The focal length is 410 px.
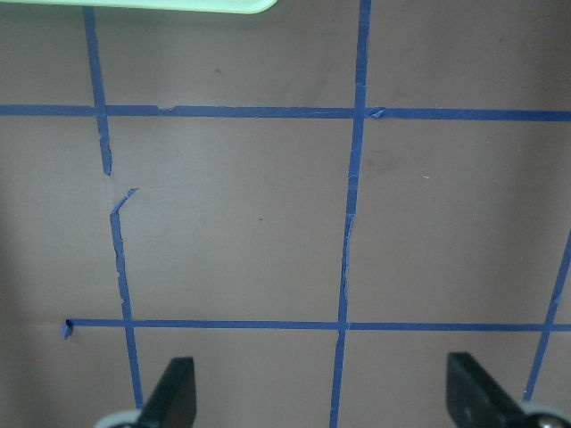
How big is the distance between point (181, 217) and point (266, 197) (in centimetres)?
9.0

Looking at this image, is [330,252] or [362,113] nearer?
[362,113]

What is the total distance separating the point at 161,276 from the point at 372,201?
0.785 ft

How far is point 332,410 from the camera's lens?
0.517 metres

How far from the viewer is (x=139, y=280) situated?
451mm

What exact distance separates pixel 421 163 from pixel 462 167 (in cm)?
4.1

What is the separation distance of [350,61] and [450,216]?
18.6cm

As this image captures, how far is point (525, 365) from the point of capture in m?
0.493

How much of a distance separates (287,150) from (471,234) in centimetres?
21.3

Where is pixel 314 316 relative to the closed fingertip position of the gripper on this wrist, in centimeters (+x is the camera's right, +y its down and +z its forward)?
(1.9, 5.6, 30.8)

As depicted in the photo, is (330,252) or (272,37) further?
(330,252)

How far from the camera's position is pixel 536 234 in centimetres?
43.5

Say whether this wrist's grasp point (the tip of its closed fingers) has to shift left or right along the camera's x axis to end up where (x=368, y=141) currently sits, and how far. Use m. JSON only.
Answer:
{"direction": "right", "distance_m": 0.066}

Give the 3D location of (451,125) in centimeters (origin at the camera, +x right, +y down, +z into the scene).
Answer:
(15.7, -8.6, 39.5)

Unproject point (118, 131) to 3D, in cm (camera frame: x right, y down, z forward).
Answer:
(-16.0, -8.0, 39.5)

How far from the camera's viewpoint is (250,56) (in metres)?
0.372

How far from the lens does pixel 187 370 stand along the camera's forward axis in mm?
135

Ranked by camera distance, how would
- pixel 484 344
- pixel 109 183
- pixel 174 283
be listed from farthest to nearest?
1. pixel 484 344
2. pixel 174 283
3. pixel 109 183

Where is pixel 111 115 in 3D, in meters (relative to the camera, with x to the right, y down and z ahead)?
(-0.165, -0.094, 0.389)

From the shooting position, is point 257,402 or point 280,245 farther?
point 257,402

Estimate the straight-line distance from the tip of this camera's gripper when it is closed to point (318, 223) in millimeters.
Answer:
274

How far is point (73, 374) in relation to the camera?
495mm

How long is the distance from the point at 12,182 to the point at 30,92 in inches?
3.70

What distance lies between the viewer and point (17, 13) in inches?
14.09

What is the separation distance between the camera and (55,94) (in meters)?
0.382

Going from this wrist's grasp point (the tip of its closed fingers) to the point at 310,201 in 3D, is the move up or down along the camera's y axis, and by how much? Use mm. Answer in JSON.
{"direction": "up", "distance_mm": 72}

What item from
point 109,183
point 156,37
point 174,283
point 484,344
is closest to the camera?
point 156,37
